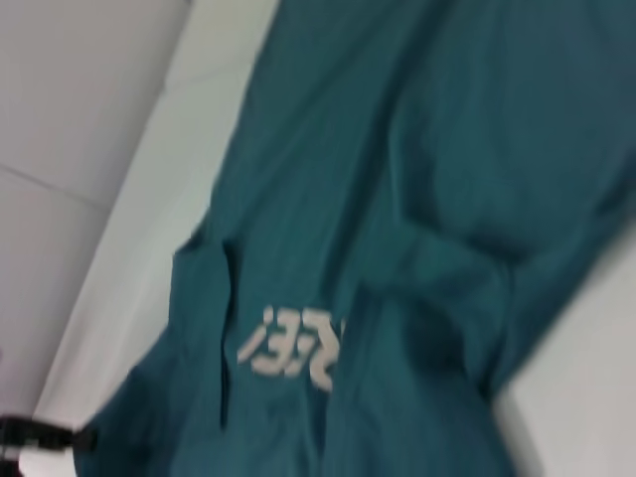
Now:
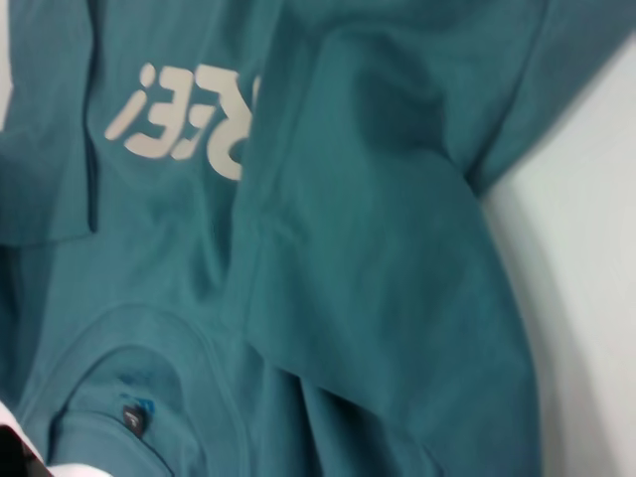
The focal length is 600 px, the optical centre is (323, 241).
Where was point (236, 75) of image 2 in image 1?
[329, 315]
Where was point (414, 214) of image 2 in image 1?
[446, 413]
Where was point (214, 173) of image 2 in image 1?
[313, 385]
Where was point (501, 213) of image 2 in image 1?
[505, 413]
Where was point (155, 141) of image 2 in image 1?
[272, 362]
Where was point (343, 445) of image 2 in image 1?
out of view
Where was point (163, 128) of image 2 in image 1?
[278, 353]
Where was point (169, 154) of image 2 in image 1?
[282, 371]
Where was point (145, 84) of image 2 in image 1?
[266, 321]
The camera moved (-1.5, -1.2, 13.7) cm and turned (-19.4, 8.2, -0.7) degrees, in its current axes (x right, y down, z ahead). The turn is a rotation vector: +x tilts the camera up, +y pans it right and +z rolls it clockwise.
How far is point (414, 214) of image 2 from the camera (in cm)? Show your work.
In image 1: (446, 413)
Lens distortion: small
With the camera's turn undone = (446, 413) rotated by (19.4, -8.2, 0.7) degrees = (354, 205)
Shift in x = 354 - 414 = -60 px
Pixels from centre = 354 - 323 = 31 px
Depth = (focal length × move right - pixels from centre × move ahead) / shift = (600 × (-1.5) - 31 × 13.7) / (-60) = (-900 - 424.7) / (-60) = -1324.7 / (-60) = 22.1 cm
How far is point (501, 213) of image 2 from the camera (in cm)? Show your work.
In image 1: (505, 413)
Lens distortion: small
With the camera's turn undone = (505, 413) rotated by (19.4, -8.2, 0.7) degrees = (408, 205)
Shift in x = 408 - 501 = -93 px
Pixels from centre = 408 - 323 = 85 px
Depth = (focal length × move right - pixels from centre × move ahead) / shift = (600 × (-1.5) - 85 × 13.7) / (-93) = (-900 - 1164.5) / (-93) = -2064.5 / (-93) = 22.2 cm
